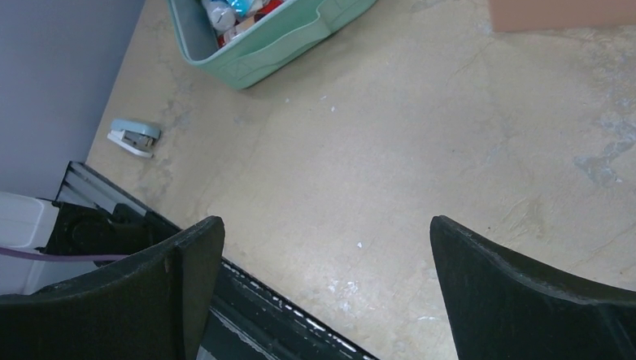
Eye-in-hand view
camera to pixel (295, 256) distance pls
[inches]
approx. 16.6 in
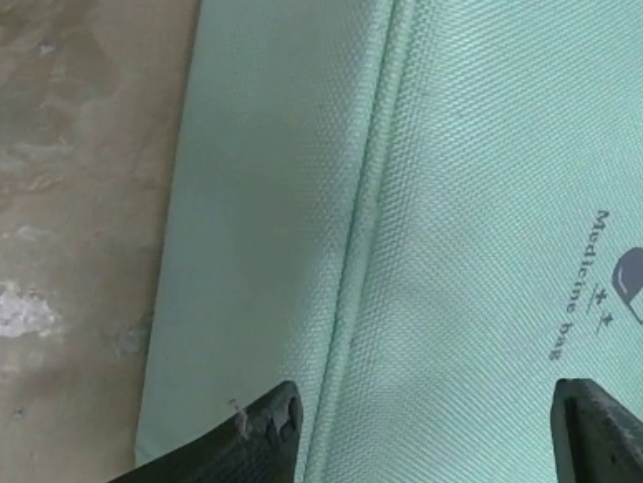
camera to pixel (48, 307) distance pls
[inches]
approx. 9.0 in
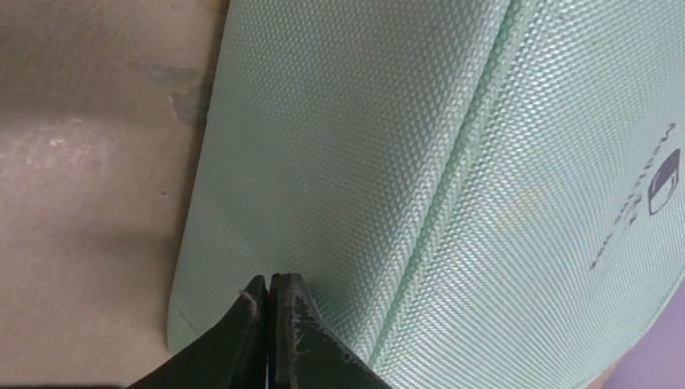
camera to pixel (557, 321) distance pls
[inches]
approx. 7.7 in
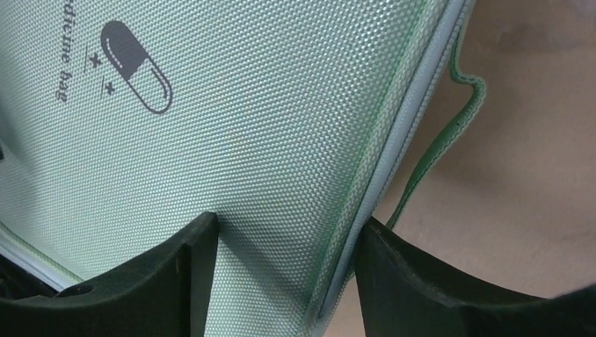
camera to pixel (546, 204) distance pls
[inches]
approx. 7.2 in
